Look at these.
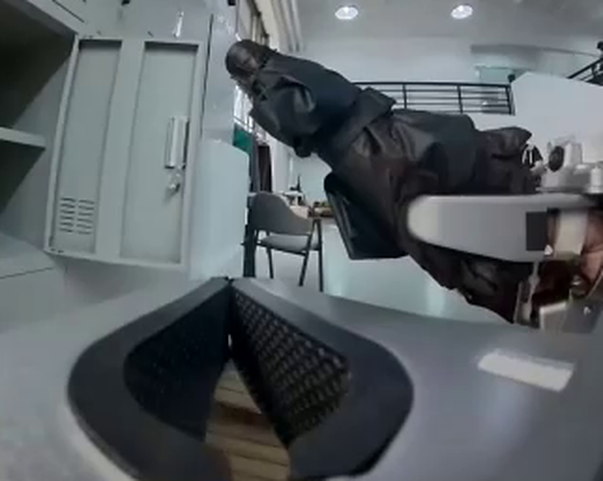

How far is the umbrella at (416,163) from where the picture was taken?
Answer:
~6 inches
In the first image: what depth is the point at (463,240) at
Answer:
~6 inches
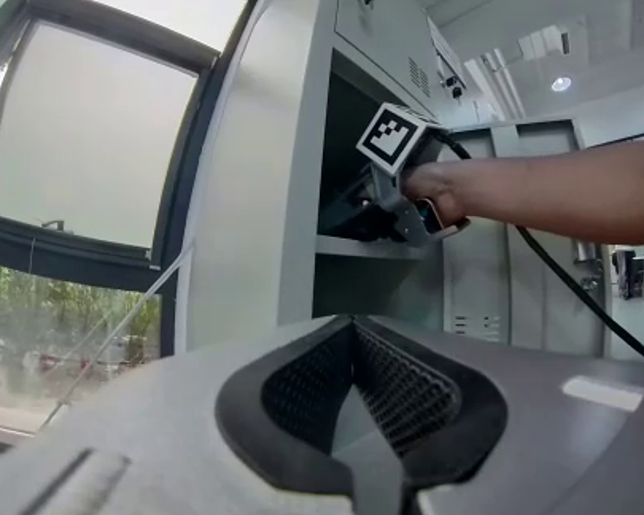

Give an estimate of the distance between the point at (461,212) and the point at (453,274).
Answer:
~6 inches
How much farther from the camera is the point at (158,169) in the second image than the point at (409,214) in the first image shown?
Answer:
22 inches
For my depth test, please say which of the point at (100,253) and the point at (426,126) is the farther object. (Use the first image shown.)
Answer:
the point at (100,253)
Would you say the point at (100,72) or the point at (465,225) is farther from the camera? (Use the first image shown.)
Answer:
the point at (100,72)
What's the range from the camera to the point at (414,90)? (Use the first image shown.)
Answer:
~237 inches
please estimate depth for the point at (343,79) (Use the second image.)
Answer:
~10 inches
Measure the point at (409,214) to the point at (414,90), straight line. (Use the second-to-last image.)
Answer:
~286 inches
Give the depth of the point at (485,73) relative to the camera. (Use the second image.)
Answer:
~120 inches
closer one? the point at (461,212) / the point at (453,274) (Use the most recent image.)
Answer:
the point at (461,212)
